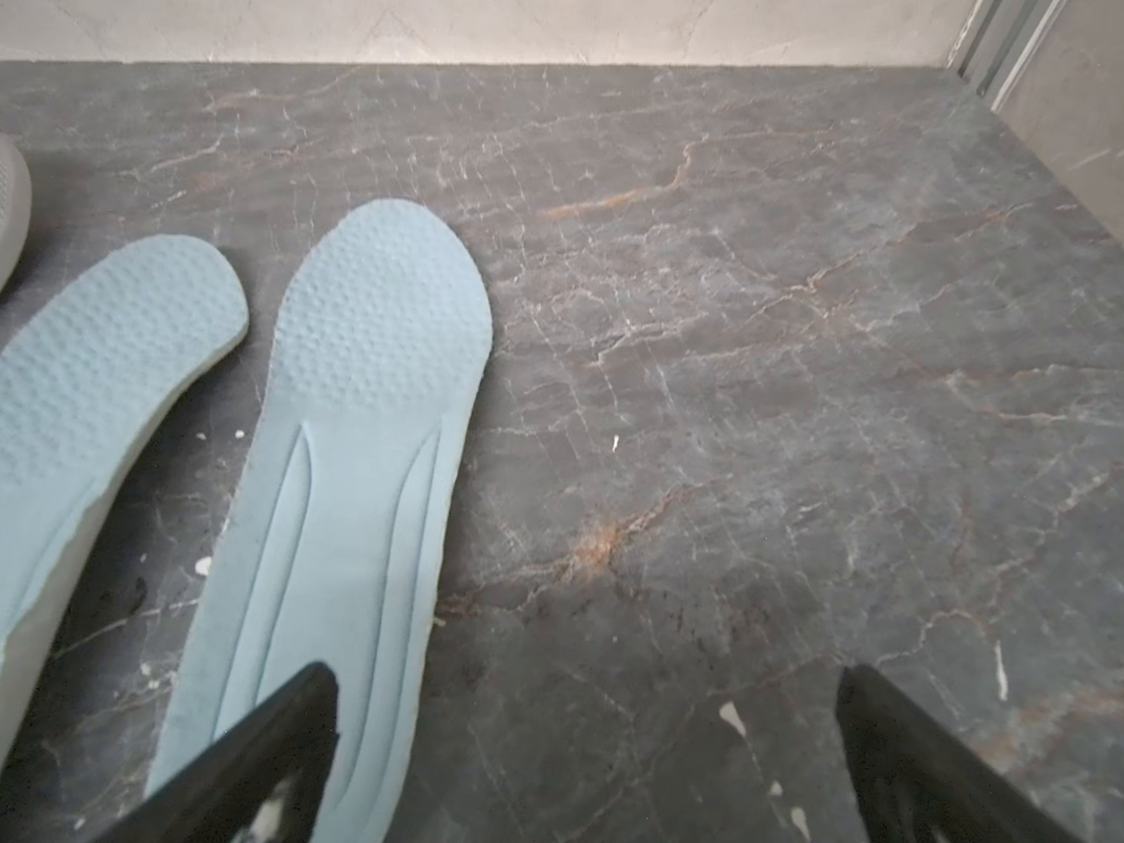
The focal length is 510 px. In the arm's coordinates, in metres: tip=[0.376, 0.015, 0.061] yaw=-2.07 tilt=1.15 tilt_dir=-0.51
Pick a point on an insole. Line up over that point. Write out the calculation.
Insole: at (328, 551)
Where the gripper would land: (595, 731)
Gap right in the picture ≈ -0.082 m
Gap up in the picture ≈ 0.043 m
Picture right, in the arm's axes = (cos(yaw), sin(yaw)) = (cos(-2.07), sin(-2.07)) = (-0.479, -0.878)
Picture up, in the arm's axes = (-sin(yaw), cos(yaw)) = (0.878, -0.479)
Move = gap right · picture right + gap up · picture up = -0.082 · (-0.479, -0.878) + 0.043 · (0.878, -0.479) = (0.077, 0.051) m
Goal = tip + move = (0.376, 0.015) + (0.077, 0.051) = (0.453, 0.066) m
Distance to move = √(0.077² + 0.051²) = 0.092 m
Lined up before moving (within 0.02 m)? 0.092 ≥ 0.02, so no
